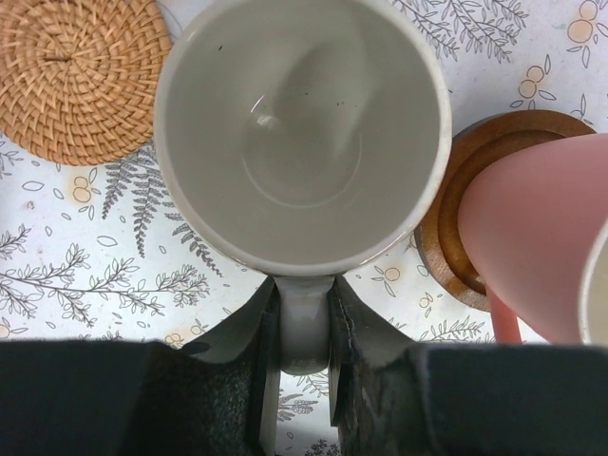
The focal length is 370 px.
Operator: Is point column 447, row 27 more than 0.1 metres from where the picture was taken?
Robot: yes
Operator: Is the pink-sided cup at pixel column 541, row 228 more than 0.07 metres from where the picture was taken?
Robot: yes
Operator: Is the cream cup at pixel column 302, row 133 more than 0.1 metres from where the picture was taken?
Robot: yes
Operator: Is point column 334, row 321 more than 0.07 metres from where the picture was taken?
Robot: yes
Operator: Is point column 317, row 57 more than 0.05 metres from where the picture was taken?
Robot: yes
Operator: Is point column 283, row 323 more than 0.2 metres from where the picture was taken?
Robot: no
